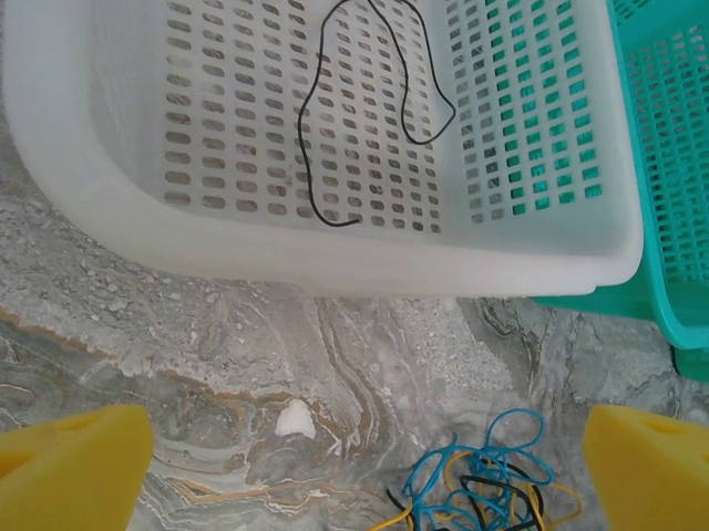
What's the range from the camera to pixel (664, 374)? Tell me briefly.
0.447 metres.

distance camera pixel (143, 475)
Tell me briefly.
0.093 metres from the camera.

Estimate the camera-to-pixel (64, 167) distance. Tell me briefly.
Estimated at 0.083 metres.

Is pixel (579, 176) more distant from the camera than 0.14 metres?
Yes.

